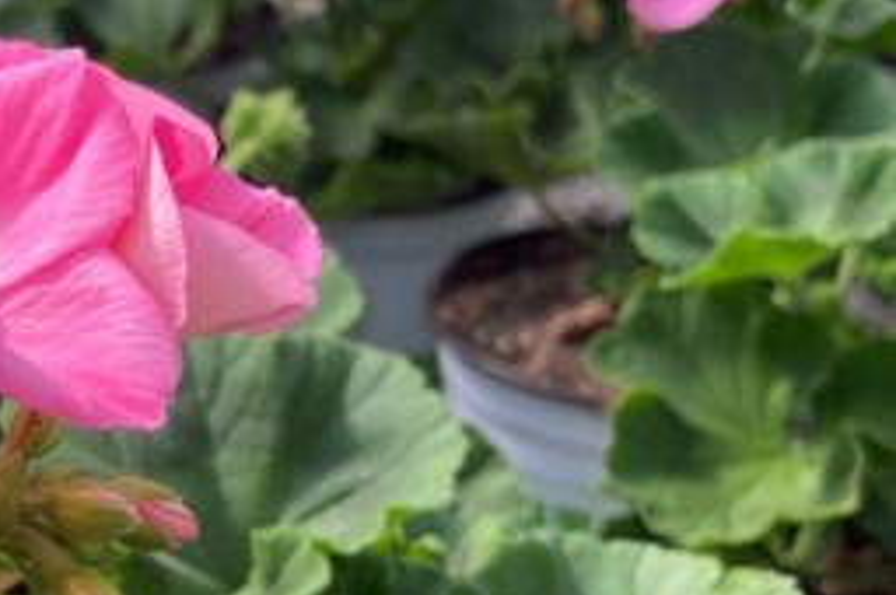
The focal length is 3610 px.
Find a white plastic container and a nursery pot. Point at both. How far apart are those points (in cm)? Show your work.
White plastic container: pixel (411, 260), depth ≈ 102.9 cm
Nursery pot: pixel (526, 362), depth ≈ 93.1 cm
Difference in the image plane ≈ 3.3 cm
Depth difference = 102.9 − 93.1 = 9.8 cm
Total distance = √(difference in the image plane² + depth difference²) = √(3.3² + 9.8²) = 10.3 cm
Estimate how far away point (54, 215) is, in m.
0.431
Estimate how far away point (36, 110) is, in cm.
43.3
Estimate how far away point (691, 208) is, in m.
0.749
